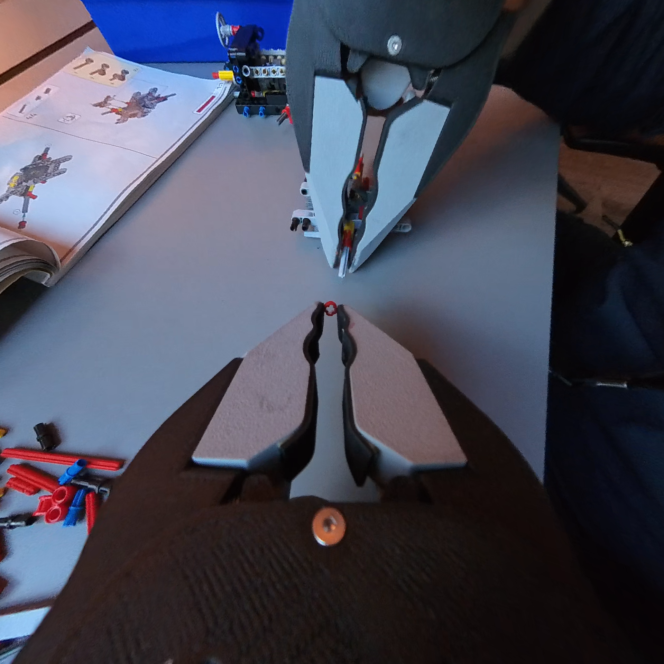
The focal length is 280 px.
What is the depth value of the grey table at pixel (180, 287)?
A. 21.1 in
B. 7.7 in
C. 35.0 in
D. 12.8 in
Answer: B
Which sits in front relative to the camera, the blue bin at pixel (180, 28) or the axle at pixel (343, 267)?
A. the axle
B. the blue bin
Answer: A
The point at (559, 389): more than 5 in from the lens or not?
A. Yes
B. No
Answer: A
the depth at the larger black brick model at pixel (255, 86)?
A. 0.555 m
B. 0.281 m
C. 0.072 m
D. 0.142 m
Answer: B
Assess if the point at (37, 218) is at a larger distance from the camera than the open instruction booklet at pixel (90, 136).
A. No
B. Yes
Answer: A
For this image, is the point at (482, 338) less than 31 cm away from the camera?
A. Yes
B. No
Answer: A
